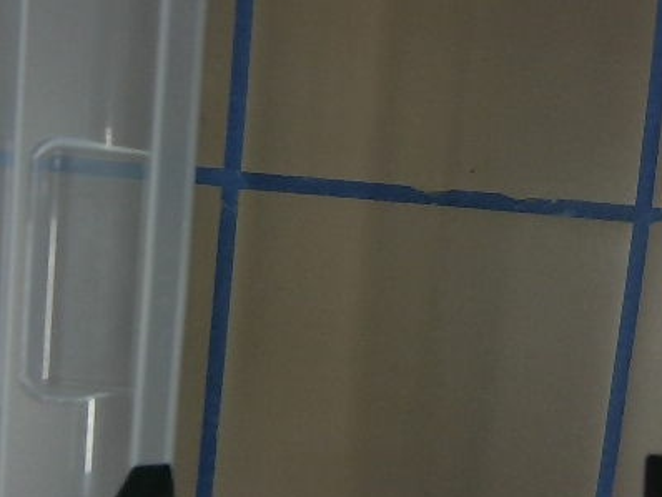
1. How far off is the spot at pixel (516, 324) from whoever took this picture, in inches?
17.8 inches
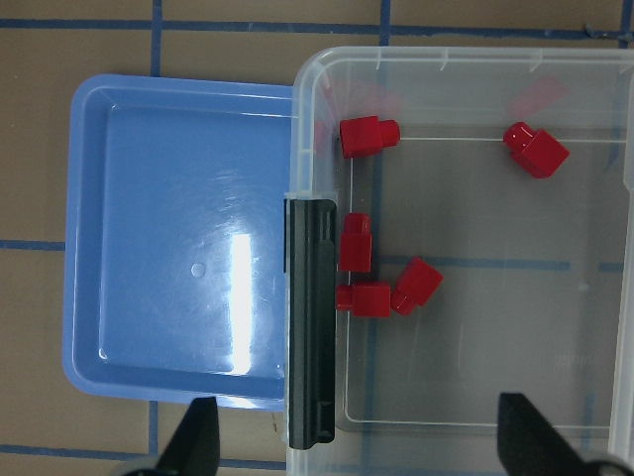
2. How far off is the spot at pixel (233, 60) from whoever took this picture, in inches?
18.6 inches
